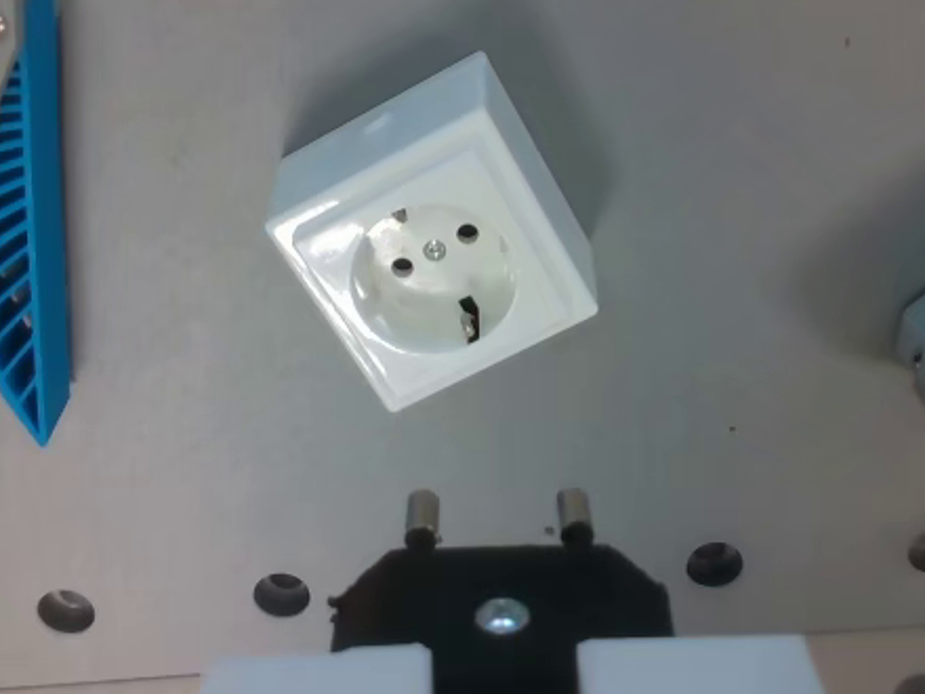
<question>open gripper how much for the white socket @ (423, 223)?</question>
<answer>6.7 cm</answer>
